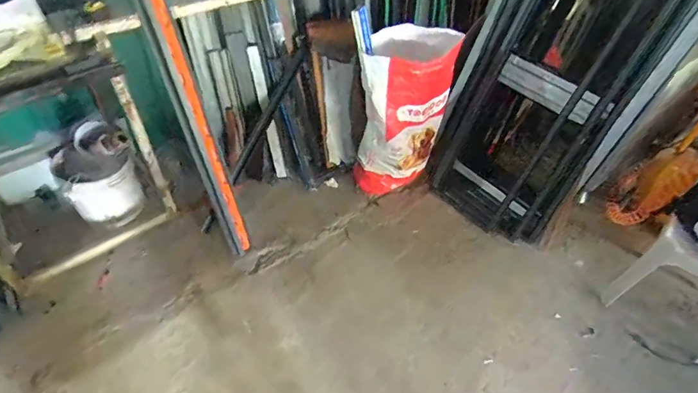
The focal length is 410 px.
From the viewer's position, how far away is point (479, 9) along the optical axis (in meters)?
2.07

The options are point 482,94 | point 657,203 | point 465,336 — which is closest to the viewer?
point 465,336

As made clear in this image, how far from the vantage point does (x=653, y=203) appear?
1.78 m

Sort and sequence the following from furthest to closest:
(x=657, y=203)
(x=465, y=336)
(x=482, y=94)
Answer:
(x=482, y=94) → (x=657, y=203) → (x=465, y=336)

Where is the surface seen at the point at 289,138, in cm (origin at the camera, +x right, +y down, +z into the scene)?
(-29.3, -28.6, 203.2)

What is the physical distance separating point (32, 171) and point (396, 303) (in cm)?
165.9

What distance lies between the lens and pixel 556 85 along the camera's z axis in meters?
1.69

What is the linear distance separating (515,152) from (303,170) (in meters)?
1.14

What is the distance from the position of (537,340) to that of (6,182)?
2.22m

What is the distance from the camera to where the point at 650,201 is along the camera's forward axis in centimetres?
178.8

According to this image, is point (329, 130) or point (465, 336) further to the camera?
point (329, 130)

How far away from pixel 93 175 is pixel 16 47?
1.804 feet

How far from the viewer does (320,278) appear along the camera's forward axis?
1810mm

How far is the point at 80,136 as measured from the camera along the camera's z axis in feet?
5.07

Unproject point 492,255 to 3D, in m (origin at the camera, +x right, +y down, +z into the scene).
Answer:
(0.638, 0.265, 1.830)

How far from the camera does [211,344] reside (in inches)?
57.00

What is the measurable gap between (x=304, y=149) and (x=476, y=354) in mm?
1207

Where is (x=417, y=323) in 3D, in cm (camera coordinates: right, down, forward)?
(29.9, 55.3, 178.1)

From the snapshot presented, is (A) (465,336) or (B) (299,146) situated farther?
(B) (299,146)

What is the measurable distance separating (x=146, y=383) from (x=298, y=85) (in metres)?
1.38

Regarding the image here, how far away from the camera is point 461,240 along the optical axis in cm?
189.6

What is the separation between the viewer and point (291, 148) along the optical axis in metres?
2.04
